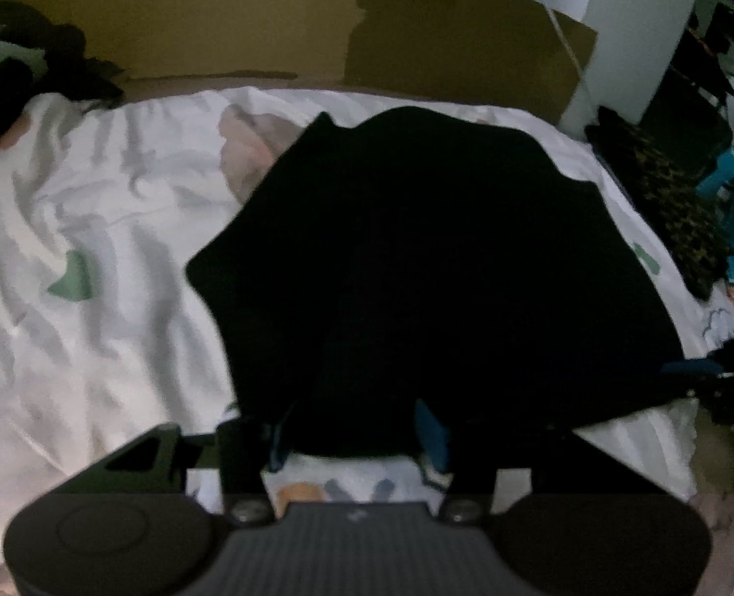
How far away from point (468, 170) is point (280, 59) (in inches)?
14.84

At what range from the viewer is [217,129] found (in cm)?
29.5

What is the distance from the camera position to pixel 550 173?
0.947 ft

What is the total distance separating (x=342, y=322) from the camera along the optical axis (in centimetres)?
18.6

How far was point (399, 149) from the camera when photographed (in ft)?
0.871

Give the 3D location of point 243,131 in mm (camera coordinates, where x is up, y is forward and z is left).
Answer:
(149, 285, 108)

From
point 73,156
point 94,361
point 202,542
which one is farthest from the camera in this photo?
point 73,156

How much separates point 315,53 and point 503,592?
58.2cm

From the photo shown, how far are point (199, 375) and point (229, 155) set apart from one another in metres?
0.193

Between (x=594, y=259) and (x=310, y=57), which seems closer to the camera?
(x=594, y=259)

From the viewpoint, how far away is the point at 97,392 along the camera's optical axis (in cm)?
13.9

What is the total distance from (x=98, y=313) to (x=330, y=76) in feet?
1.550

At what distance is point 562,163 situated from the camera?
0.408m

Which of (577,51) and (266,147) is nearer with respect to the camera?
(266,147)

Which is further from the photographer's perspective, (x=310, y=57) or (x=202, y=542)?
(x=310, y=57)

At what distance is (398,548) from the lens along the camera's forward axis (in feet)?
0.152

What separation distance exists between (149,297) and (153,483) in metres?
0.150

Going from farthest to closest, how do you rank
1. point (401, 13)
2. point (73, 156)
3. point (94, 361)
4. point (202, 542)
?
point (401, 13), point (73, 156), point (94, 361), point (202, 542)

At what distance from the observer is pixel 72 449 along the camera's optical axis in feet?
0.394

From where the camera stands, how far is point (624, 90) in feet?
1.472

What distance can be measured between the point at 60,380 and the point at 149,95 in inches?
17.95

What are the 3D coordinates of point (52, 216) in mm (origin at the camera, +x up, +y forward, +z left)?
(68, 196, 241)

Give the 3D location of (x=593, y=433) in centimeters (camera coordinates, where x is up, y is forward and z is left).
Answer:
(-8.2, 18.2, -14.2)
